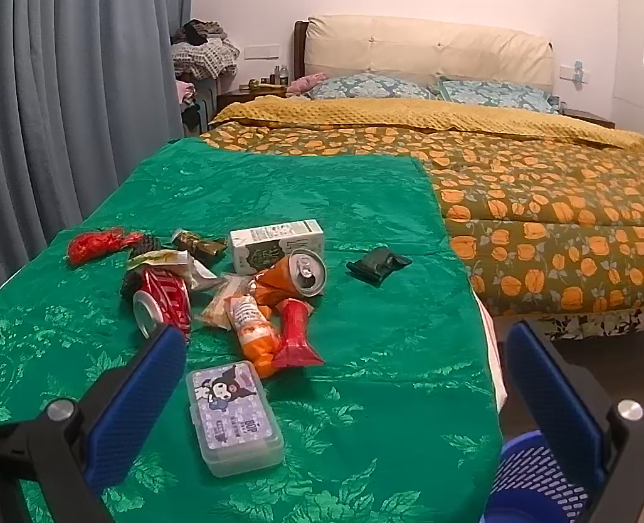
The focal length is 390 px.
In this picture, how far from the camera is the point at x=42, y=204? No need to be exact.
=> 4 ft
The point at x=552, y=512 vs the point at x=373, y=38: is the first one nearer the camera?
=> yes
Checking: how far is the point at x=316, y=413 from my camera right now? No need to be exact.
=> 1 ft
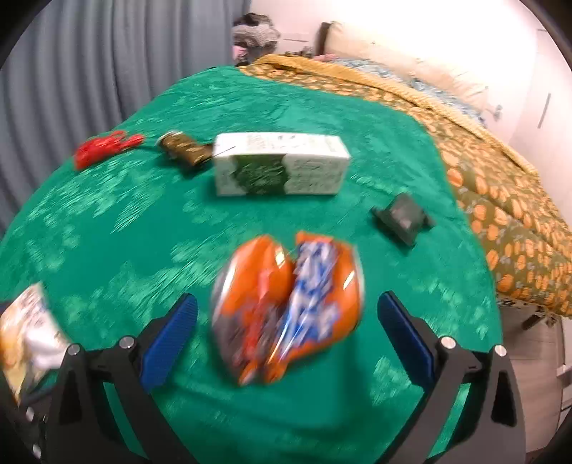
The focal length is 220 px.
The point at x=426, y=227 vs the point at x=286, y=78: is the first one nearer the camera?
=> yes
